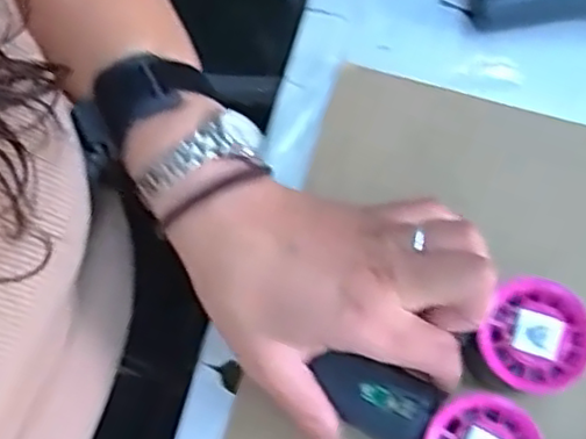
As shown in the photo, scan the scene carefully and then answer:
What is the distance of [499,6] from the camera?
0.445 m

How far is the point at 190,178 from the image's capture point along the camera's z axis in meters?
0.337

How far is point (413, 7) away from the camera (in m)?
0.476

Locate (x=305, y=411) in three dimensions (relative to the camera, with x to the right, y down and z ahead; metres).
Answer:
(0.006, 0.093, 0.348)

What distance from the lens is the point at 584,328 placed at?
0.353 meters

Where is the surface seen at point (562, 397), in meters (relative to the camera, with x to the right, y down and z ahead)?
(0.147, 0.097, 0.383)

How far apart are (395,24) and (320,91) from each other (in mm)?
68

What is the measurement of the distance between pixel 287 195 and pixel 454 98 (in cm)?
15.4

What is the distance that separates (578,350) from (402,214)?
112 millimetres

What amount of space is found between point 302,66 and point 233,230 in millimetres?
168

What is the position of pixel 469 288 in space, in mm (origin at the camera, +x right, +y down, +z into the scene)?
(81, 32, 327)

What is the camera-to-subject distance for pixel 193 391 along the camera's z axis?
406 mm

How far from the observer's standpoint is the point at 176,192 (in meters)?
0.337

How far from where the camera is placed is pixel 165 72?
14.02 inches

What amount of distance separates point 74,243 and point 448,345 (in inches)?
6.86

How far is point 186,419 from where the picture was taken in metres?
0.402

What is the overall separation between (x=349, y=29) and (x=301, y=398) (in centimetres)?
24.7

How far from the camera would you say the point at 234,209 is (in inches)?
13.28
